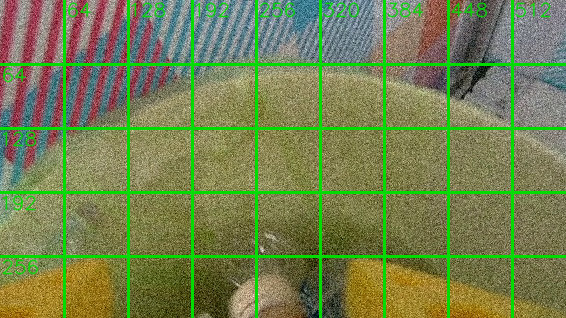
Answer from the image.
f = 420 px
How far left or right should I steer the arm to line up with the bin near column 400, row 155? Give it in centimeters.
right by 8.5
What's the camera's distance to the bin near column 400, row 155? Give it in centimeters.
20.2
